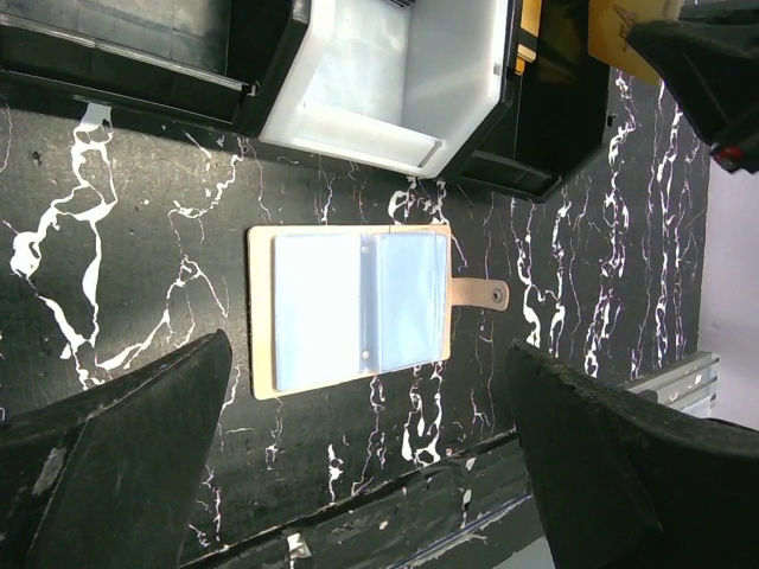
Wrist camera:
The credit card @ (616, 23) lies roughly 266mm from the fingertips.
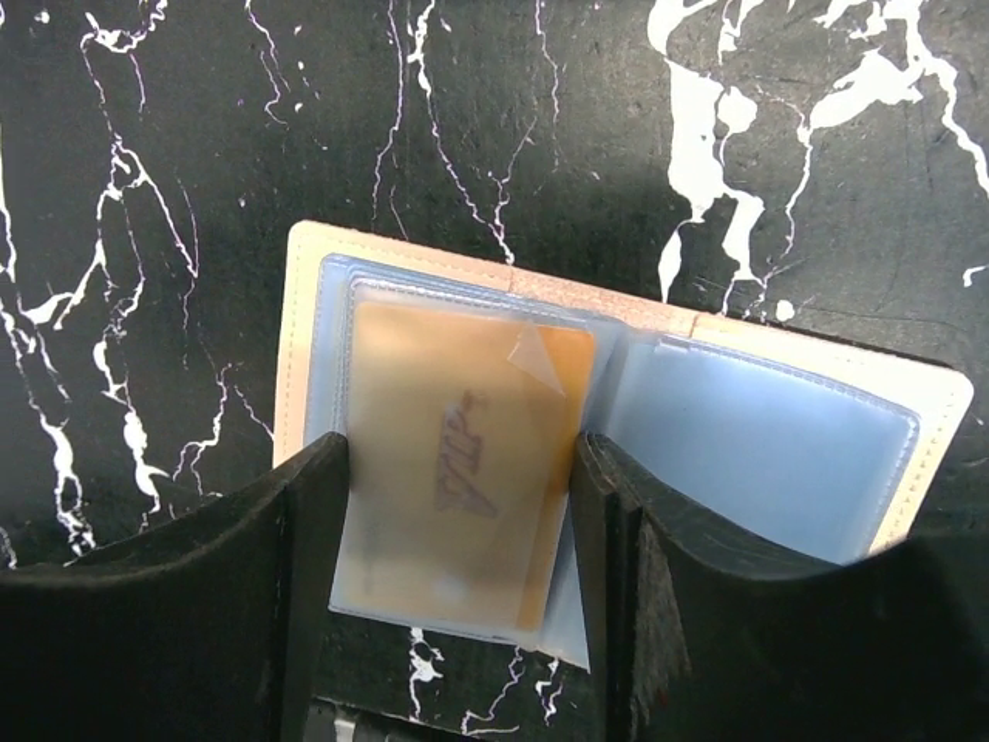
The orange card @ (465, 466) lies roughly 5mm from the fingertips.
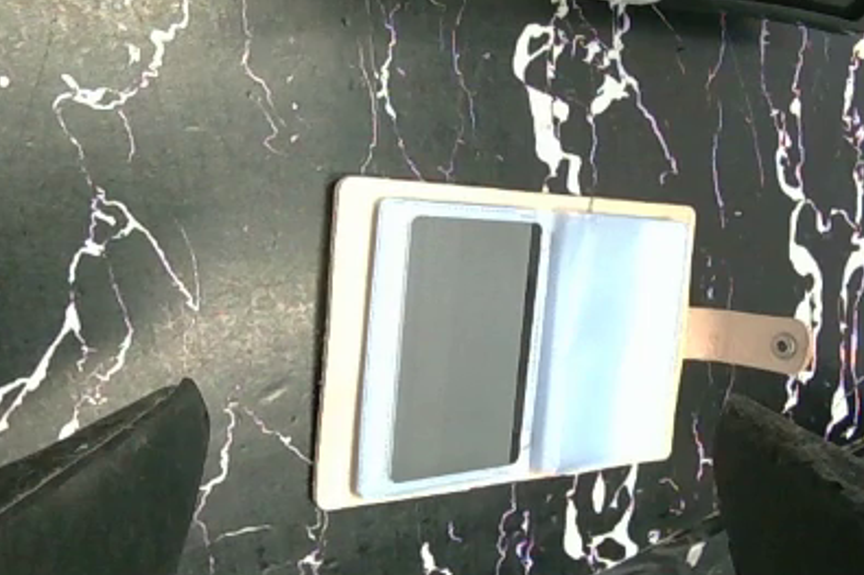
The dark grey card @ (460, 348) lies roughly 132mm from the fingertips.
